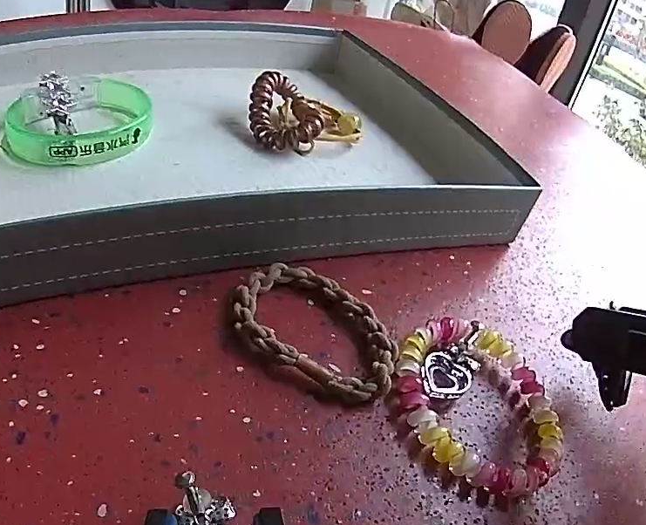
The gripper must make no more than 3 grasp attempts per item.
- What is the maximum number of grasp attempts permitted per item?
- 3 attempts
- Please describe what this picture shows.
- The picture shows a speckled red table with a braided brown band and a colourful beaded bracelet lying beside a shallow grey tray that holds a green wristband, a coiled brown hair tie and other small accessories.
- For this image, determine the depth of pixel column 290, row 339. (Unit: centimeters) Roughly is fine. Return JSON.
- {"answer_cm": 18}
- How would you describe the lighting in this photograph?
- Bright daylight enters from the right and leaves that side of the scene overexposed.
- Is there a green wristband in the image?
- Yes, a translucent green wristband is visible.
